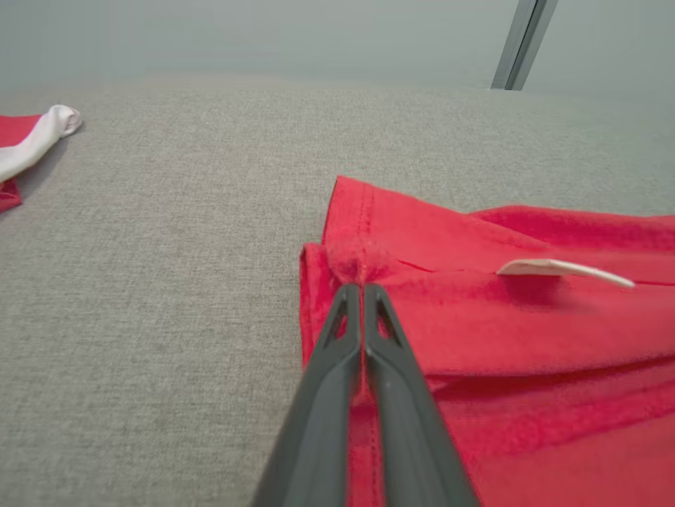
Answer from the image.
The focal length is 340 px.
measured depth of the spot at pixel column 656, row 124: 299 mm
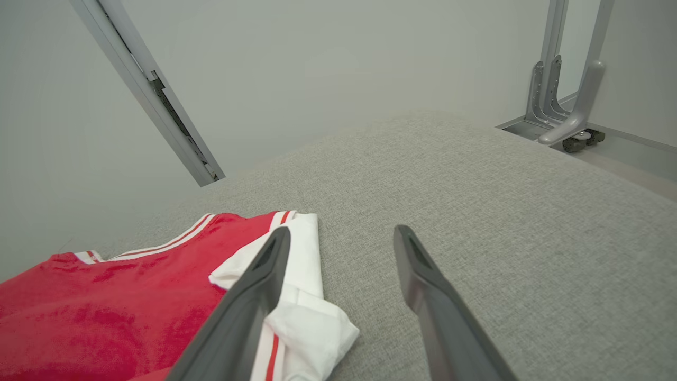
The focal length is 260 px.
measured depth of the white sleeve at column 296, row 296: 150 mm
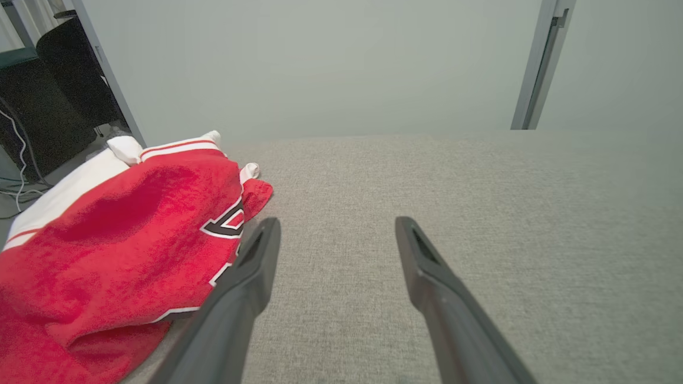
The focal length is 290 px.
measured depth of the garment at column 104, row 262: 163 mm
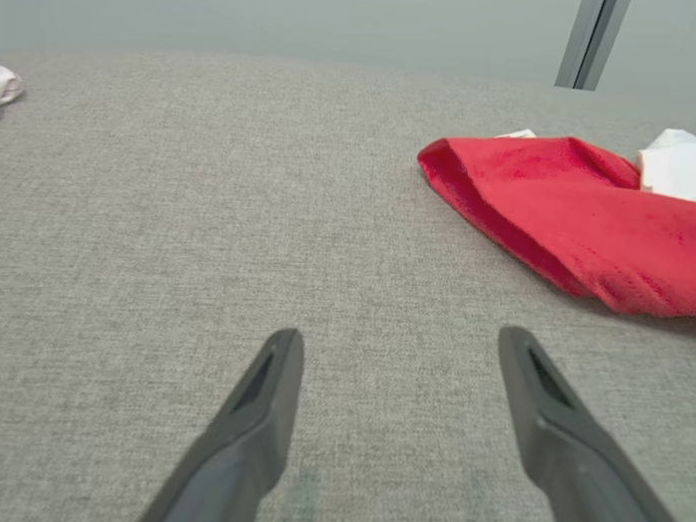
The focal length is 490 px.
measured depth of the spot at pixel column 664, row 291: 165 mm
